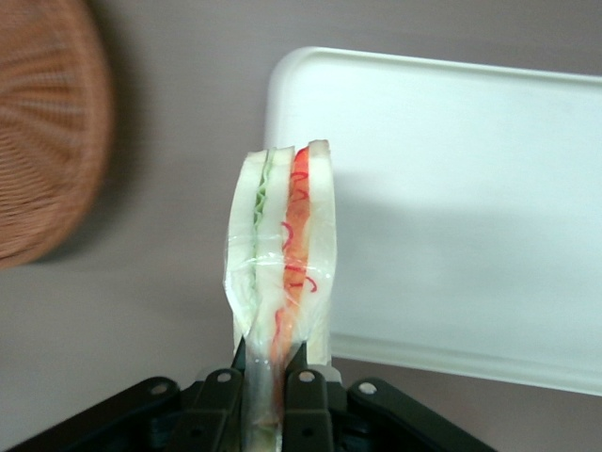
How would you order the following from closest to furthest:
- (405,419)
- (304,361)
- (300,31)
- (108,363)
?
(405,419)
(304,361)
(300,31)
(108,363)

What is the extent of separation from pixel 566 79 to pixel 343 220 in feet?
0.661

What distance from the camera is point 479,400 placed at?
1.172ft

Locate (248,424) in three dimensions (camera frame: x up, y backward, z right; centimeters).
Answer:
(-6.3, -11.8, -1.8)

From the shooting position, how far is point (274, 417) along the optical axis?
0.117 m

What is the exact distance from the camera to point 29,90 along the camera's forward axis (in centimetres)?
30.2

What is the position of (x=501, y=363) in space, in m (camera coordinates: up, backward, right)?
(-0.125, -0.344, 0.188)

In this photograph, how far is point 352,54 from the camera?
11.21 inches

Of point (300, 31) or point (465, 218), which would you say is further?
point (465, 218)

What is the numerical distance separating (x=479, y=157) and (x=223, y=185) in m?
0.217

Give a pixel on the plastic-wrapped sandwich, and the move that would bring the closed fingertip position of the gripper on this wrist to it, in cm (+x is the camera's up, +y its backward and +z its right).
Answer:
[280,255], offset (4.3, 2.3, 0.3)

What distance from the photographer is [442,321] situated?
338 millimetres

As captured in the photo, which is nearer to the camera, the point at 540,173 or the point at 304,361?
the point at 304,361

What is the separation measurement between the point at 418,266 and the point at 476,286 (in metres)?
0.055

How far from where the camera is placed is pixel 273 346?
12.8cm

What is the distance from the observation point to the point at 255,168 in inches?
6.71

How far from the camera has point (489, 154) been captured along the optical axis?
296 mm

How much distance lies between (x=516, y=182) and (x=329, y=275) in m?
0.238
